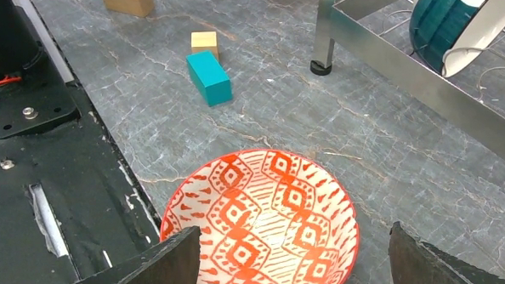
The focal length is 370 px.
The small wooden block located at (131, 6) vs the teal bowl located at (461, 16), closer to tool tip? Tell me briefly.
the teal bowl
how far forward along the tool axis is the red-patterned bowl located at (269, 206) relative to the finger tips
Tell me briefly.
I'd say 8.2 cm.
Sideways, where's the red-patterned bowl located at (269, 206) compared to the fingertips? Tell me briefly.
From here, 2.0 cm to the left.
